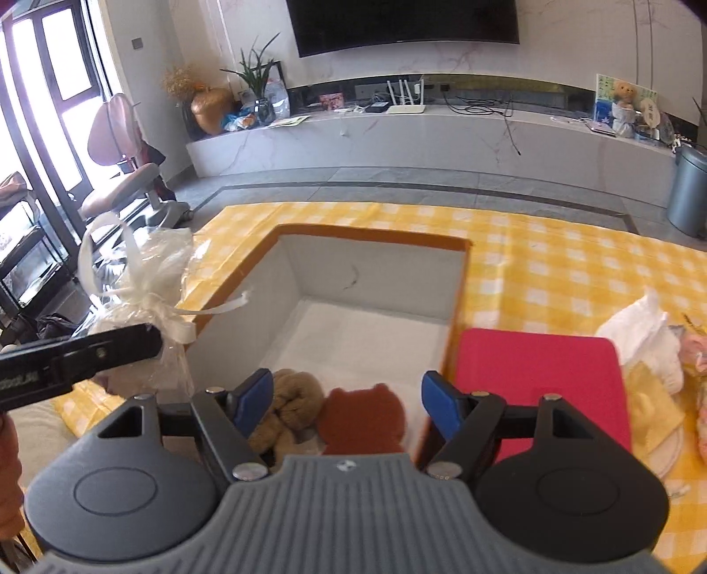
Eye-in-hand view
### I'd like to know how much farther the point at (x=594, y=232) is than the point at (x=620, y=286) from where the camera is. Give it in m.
0.085

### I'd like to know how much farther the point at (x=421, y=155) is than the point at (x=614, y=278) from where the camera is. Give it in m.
1.179

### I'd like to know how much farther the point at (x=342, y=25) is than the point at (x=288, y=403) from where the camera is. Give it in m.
1.006

